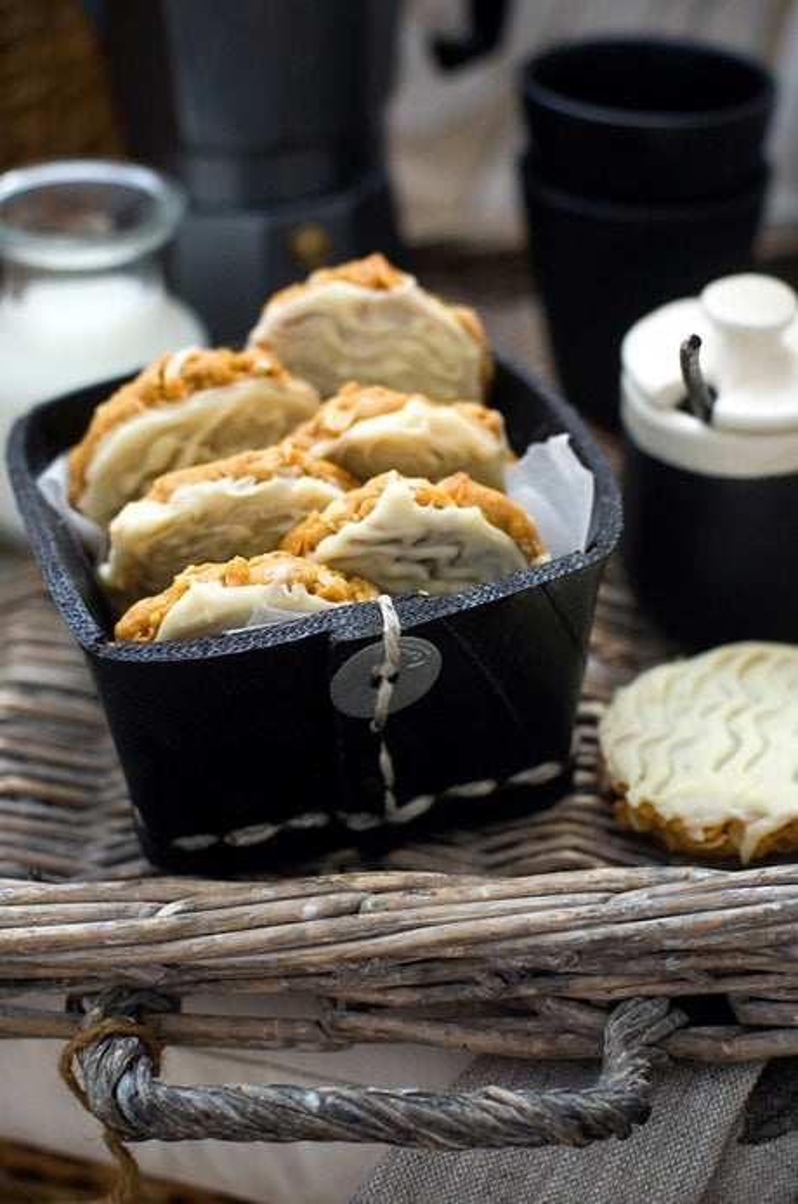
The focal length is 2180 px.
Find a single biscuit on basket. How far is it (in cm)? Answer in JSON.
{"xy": [240, 597], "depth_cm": 56.7}
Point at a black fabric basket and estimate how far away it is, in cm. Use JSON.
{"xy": [274, 700], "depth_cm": 57.8}
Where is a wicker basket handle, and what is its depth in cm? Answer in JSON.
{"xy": [361, 1111], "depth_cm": 53.3}
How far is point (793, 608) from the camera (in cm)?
69.3
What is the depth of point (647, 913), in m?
0.57
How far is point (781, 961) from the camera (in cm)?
56.2
